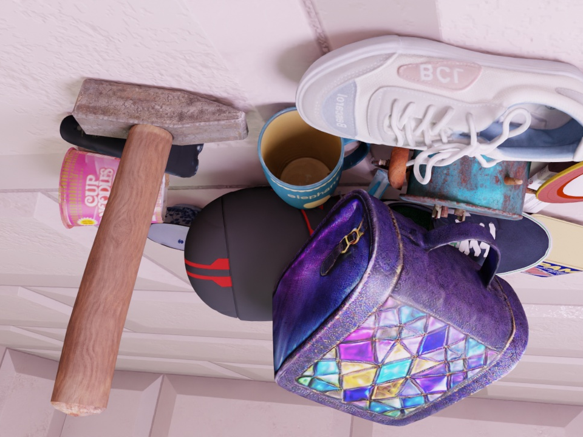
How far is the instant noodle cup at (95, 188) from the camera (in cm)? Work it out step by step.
Opposite edges: (58, 186), (168, 186)
Real span across the line of sight ≈ 13.2 cm
Apparent span = 168 - 58 = 110 px
Focal length ≈ 560 px
Distance = focal length · real span / apparent span = 560 · 13.2 / 110 = 67.2 cm
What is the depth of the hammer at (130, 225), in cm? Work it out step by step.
Opposite edges: (122, 82), (98, 413)
Real span across the line of sight ≈ 29.3 cm
Apparent span = √((122 - 98)² + (413 - 82)²) = 332 px
Distance = focal length · real span / apparent span = 560 · 29.3 / 332 = 49.4 cm
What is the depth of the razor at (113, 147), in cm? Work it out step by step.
Opposite edges: (60, 132), (199, 162)
Real span across the line of sight ≈ 15.4 cm
Apparent span = √((199 - 60)² + (162 - 132)²) = 142 px
Distance = focal length · real span / apparent span = 560 · 15.4 / 142 = 60.7 cm
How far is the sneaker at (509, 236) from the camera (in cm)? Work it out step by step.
Opposite edges: (391, 207), (541, 224)
Real span across the line of sight ≈ 16.9 cm
Apparent span = √((541 - 391)² + (224 - 207)²) = 151 px
Distance = focal length · real span / apparent span = 560 · 16.9 / 151 = 62.7 cm
